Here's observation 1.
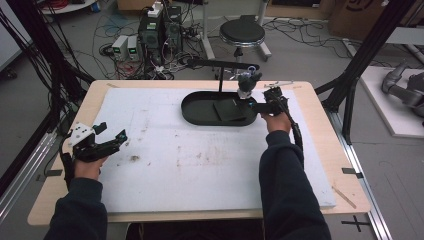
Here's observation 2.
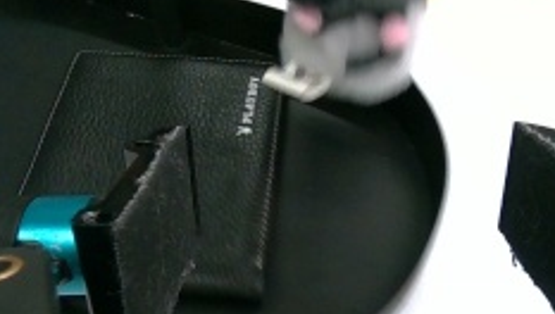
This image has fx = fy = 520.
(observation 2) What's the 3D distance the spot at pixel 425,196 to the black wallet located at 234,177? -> 75 millimeters
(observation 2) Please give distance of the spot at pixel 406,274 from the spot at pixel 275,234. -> 52 millimeters
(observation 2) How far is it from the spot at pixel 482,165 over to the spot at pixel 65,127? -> 177 millimeters
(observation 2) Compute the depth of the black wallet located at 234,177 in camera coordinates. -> 203 millimeters
